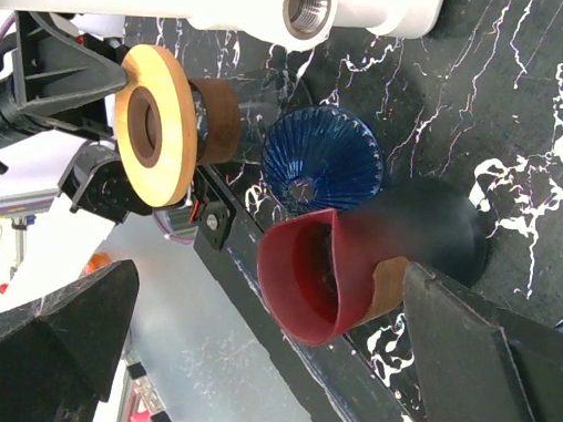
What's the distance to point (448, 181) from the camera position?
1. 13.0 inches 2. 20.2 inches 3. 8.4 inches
1
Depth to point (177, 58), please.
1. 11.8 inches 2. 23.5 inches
2
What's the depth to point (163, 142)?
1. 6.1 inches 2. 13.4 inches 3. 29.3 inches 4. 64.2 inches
2
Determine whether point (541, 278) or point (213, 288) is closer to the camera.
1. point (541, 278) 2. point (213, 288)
1
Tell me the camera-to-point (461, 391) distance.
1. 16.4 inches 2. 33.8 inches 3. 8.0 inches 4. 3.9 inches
4
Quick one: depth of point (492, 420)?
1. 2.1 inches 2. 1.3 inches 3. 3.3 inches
3
